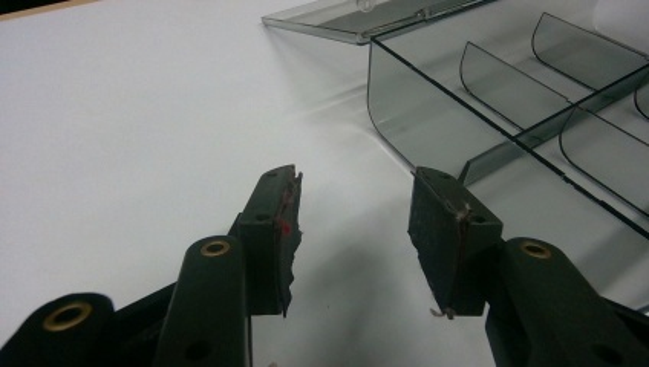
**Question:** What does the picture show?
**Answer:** A dark two-jaw gripper points over a white surface, with a clear plastic container with dividers at the upper right.

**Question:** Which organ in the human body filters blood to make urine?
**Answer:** The kidney

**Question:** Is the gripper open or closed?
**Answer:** It is open.

**Question:** Estimate the distance from the camera to the box wall near (x=427, y=107). (Unit: cm)
**Answer:** 12.1 cm

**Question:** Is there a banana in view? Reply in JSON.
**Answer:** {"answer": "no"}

**Question:** Which has the larger distance to the camera, pixel (x=484, y=280) or pixel (x=398, y=38)?
**Answer:** pixel (x=398, y=38)

